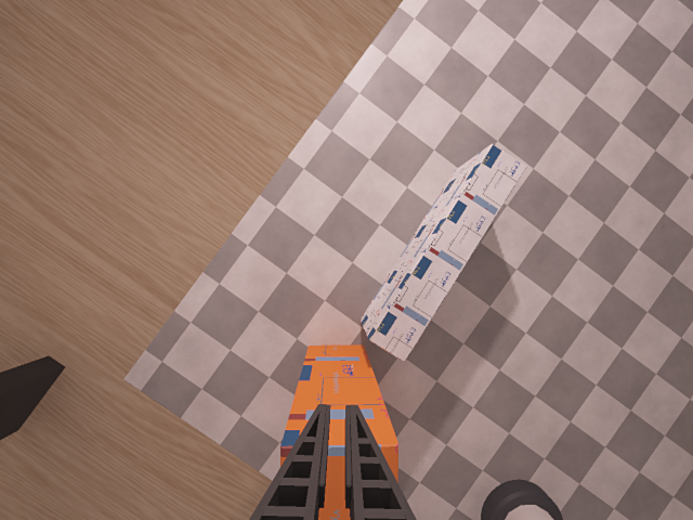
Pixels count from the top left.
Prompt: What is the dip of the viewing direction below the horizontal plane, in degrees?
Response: 87

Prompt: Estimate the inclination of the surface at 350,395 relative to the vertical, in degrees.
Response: 0

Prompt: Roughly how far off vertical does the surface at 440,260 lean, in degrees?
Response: 90

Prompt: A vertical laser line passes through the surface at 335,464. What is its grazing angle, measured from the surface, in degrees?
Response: 90

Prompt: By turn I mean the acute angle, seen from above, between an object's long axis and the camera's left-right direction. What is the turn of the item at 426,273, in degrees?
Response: 58

